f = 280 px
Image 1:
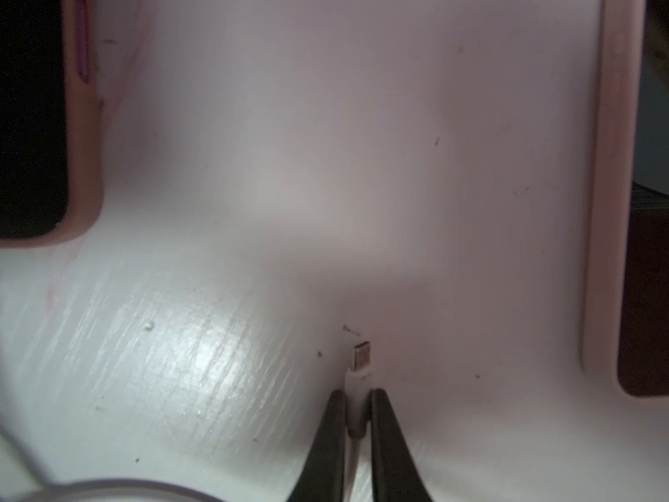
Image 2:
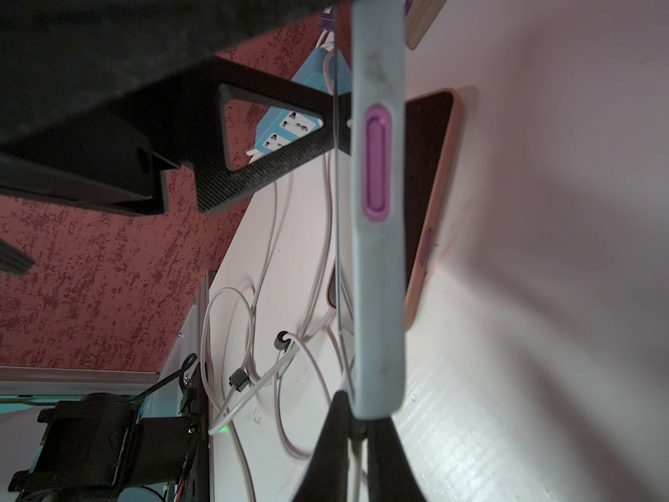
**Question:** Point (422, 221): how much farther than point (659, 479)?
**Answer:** 0.085 m

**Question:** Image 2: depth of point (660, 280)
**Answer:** 0.085 m

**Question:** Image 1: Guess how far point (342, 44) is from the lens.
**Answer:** 0.086 m

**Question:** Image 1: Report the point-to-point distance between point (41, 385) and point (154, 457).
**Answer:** 0.040 m

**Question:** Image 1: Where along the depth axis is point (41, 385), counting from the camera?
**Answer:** 0.093 m

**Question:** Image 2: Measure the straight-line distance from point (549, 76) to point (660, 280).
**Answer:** 0.102 m

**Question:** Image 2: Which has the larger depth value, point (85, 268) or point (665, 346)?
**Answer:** point (85, 268)

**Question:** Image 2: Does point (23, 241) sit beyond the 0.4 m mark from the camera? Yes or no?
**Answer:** yes

